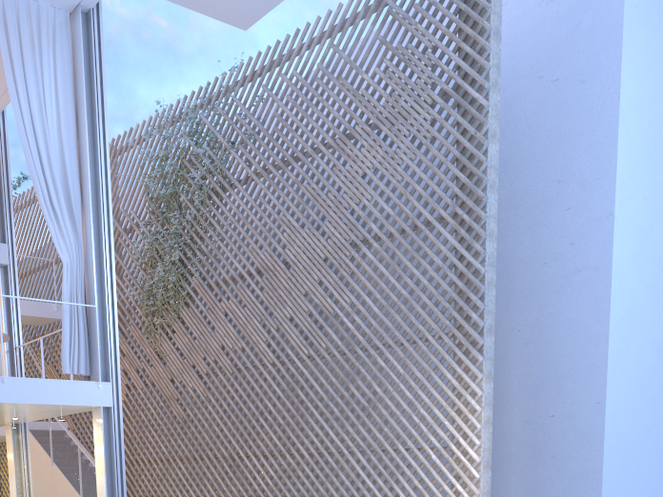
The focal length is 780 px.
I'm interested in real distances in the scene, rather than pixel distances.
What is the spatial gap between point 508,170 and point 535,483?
2.41 metres

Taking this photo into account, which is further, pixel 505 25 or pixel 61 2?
pixel 505 25

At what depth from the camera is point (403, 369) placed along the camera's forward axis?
19.5 ft

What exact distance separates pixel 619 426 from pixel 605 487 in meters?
0.47

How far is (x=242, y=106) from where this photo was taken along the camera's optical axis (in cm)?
763

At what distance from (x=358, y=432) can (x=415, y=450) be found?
624mm

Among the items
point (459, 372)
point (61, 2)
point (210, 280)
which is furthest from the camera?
point (210, 280)

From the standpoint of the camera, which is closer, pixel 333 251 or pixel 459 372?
pixel 459 372

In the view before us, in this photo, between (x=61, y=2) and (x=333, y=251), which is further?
(x=333, y=251)

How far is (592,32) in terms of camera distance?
6676 mm

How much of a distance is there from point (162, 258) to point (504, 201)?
323cm

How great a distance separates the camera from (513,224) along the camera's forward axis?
6.83 metres

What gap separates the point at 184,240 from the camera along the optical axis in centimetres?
798

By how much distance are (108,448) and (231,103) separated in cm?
350

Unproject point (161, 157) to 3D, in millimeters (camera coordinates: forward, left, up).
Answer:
(8479, 1632, 805)

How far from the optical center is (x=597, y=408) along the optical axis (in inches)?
232

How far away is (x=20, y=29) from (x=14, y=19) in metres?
0.06

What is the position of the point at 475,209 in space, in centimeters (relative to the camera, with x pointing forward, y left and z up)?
(580, -94, 21)

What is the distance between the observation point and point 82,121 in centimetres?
590

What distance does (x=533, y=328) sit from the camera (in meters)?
6.48

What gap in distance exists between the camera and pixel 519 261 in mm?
6714

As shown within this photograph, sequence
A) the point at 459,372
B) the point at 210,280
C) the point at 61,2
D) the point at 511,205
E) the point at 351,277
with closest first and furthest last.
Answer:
1. the point at 459,372
2. the point at 61,2
3. the point at 351,277
4. the point at 511,205
5. the point at 210,280

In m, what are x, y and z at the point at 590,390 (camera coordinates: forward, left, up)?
(5.98, -1.90, -0.98)
